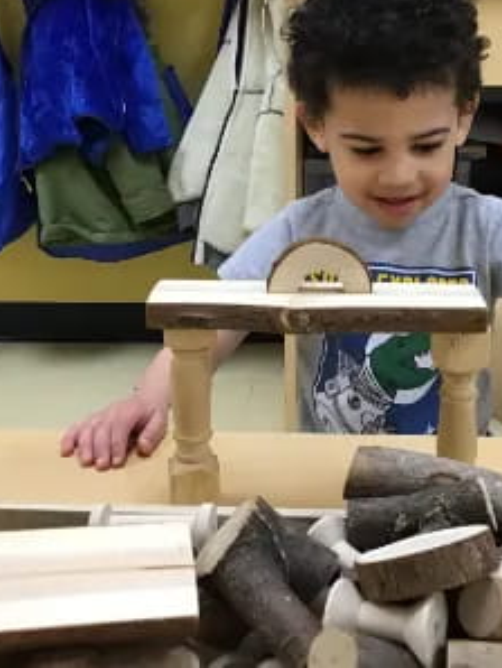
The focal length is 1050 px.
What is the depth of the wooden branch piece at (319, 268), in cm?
72.9
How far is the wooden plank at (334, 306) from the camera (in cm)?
70.0
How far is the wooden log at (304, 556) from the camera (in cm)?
59.2
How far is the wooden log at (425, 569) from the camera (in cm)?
52.3
